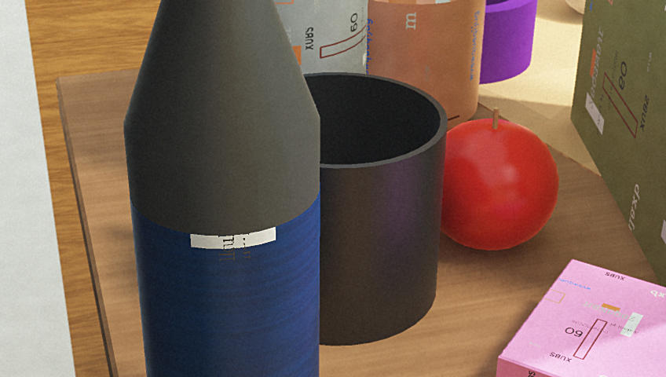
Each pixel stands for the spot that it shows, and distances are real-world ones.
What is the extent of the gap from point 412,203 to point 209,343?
12.9cm

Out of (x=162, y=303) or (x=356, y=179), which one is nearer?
(x=162, y=303)

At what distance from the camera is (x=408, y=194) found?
437mm

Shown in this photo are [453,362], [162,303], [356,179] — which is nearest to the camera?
[162,303]

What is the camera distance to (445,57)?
0.604 meters

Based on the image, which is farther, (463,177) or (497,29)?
(497,29)

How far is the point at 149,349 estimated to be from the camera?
360 millimetres

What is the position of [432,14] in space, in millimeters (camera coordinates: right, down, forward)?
(53, -93, 588)

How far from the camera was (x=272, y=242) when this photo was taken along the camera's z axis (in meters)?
0.328

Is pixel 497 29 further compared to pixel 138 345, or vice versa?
pixel 497 29

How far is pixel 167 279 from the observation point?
335 mm

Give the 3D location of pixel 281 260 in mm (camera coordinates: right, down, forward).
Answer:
(-16, 22, 334)

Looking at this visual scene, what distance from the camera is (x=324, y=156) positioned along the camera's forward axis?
0.518 m

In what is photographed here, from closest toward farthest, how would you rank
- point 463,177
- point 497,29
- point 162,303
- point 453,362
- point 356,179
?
point 162,303 → point 356,179 → point 453,362 → point 463,177 → point 497,29

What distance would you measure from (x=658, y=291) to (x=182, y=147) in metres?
0.233

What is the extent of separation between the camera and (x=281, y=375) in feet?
1.164

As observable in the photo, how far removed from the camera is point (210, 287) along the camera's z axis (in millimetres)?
331

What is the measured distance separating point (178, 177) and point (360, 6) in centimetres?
24.4

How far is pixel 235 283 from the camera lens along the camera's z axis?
13.00 inches

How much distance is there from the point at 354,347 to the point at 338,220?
0.062 metres

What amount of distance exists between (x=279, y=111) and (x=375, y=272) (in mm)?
148

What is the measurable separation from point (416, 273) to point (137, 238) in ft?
0.511

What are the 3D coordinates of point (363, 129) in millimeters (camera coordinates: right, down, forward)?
(14, -28, 509)
